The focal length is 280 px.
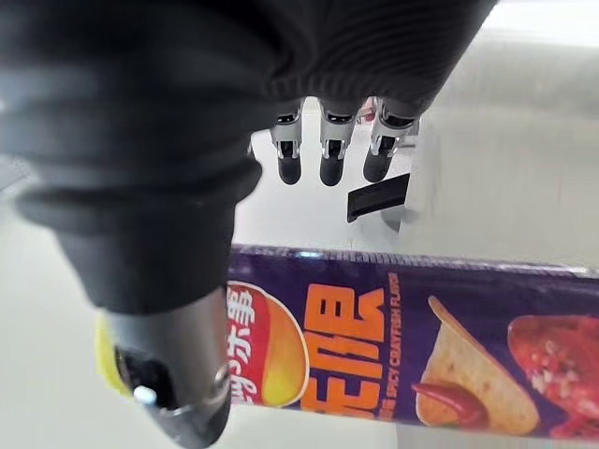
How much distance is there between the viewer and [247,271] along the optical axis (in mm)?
96

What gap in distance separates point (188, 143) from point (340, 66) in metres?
0.041

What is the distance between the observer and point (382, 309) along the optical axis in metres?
0.091

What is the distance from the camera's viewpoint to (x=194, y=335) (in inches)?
2.63

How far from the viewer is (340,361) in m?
0.092

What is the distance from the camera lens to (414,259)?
3.90 inches

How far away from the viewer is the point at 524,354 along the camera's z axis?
0.088 metres

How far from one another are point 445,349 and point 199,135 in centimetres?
9.3

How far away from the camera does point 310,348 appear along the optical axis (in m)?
0.093

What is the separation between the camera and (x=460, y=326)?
0.090 m

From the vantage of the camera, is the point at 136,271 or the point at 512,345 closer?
the point at 136,271

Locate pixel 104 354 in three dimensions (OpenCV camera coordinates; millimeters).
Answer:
(-59, 37, 89)

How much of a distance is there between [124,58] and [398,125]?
0.126 m

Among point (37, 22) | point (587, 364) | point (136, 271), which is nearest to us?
point (37, 22)

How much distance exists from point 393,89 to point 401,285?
0.193ft

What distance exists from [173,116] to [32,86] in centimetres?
2.0

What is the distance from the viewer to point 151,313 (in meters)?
0.062

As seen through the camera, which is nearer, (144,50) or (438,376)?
(144,50)

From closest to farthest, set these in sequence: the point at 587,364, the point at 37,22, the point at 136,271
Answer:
the point at 37,22 → the point at 136,271 → the point at 587,364

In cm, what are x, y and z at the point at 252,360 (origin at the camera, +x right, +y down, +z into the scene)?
(-1.3, 4.2, 9.5)

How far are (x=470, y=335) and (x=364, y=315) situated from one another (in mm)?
33

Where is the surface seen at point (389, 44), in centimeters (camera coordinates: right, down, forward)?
(2.1, -4.2, 6.2)

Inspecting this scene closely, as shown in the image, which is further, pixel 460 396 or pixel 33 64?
pixel 460 396
